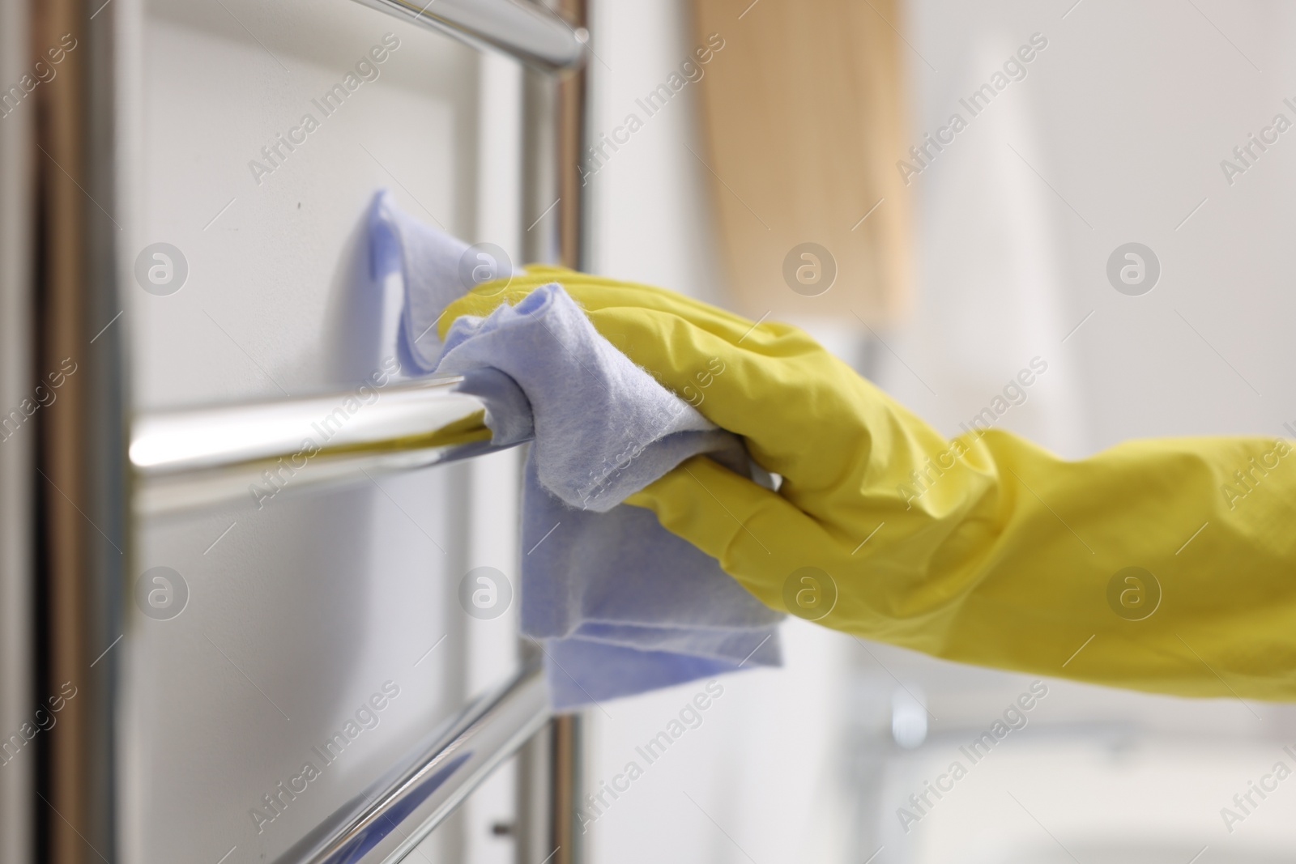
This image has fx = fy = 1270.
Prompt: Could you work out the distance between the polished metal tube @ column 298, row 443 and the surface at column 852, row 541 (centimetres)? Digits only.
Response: 25.5

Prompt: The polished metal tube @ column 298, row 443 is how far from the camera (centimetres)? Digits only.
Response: 36.4

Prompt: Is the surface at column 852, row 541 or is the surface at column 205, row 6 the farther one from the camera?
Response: surface at column 852, row 541

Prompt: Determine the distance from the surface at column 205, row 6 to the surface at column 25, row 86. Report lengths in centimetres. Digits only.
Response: 17.1

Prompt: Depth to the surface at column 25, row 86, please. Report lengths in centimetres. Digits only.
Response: 29.8

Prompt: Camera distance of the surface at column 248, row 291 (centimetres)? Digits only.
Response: 48.1

